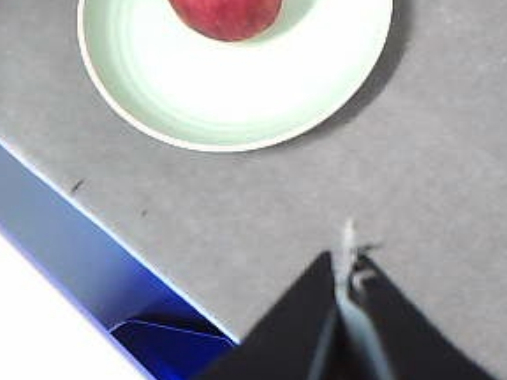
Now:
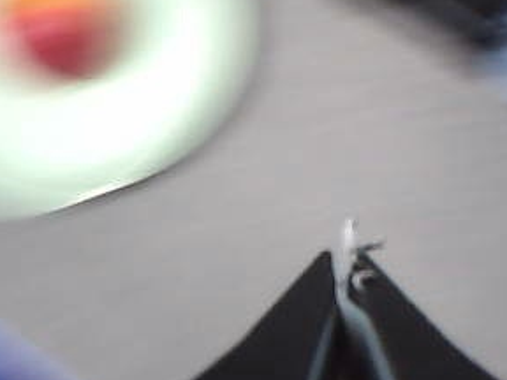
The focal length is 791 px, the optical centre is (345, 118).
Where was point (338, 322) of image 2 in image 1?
on the gripper
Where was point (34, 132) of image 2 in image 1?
[206, 88]
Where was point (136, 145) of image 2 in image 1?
[299, 103]
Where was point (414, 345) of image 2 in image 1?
on the gripper
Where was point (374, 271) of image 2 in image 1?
on the gripper
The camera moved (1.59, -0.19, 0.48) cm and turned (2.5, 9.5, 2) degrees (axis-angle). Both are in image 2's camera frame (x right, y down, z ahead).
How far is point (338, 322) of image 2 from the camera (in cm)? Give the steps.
Match in image 1: it moves with the camera, so can't triangulate
Estimated depth ≈ 11.1 cm
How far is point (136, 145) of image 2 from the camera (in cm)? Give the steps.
Match in image 1: (299, 103)
Lens distortion: small
Without the rotation = (299, 103) rotated by (-2.5, -9.5, -2) degrees = (165, 142)
Parallax in x = 165 - 136 = 29 px
Pixels from centre = 165 - 345 = -180 px
Depth = (focal length · move right - pixels from centre · move ahead) / parallax = (791 · 1.59 - (-180) · 0.48) / 29 = (1257.69 - (-86.4)) / 29 = 1344.09 / 29 = 46.3 cm
